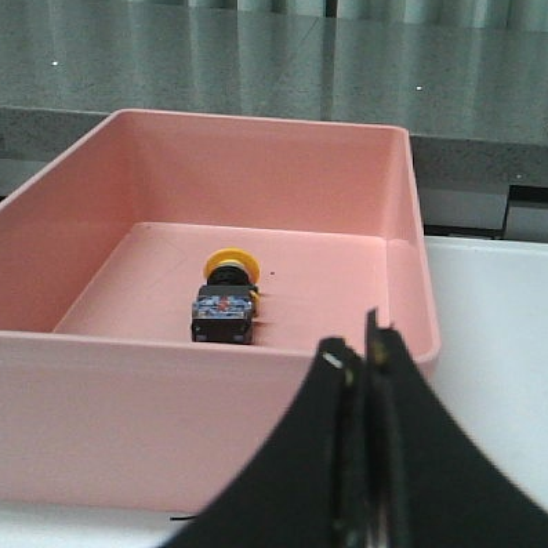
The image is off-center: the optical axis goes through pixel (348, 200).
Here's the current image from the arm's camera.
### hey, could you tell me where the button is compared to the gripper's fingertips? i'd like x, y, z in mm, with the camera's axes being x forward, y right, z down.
(321, -82, 29)

